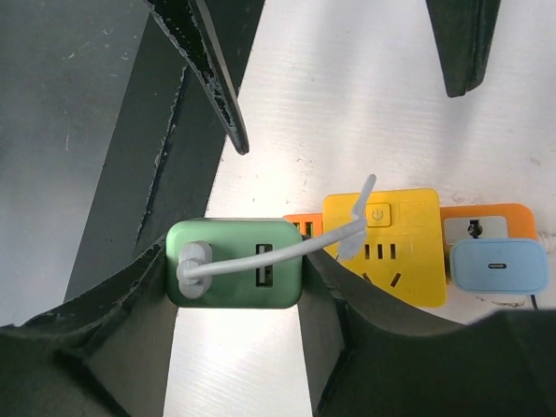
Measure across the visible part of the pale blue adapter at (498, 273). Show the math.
Real span ≈ 2.7 cm
Opposite edges: (498, 238), (498, 293)
Span in pixels = 293 - 238 = 55 px
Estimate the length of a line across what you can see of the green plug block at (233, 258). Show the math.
Real span ≈ 2.6 cm
Opposite edges: (233, 220), (233, 308)
Span in pixels = 308 - 220 = 88 px
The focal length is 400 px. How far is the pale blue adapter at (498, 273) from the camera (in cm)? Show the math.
Depth = focal length * real span / span in pixels = 400 * 2.7 / 55 = 19.6 cm
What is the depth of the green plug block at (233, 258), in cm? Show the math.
Depth = focal length * real span / span in pixels = 400 * 2.6 / 88 = 11.8 cm
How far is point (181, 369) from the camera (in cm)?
33.9
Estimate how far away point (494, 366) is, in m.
0.037
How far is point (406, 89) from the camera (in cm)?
29.8
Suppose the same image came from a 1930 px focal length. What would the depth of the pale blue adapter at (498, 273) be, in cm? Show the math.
Depth = focal length * real span / span in pixels = 1930 * 2.7 / 55 = 94.7 cm
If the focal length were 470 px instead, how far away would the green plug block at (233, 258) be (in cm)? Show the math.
Depth = focal length * real span / span in pixels = 470 * 2.6 / 88 = 13.9 cm
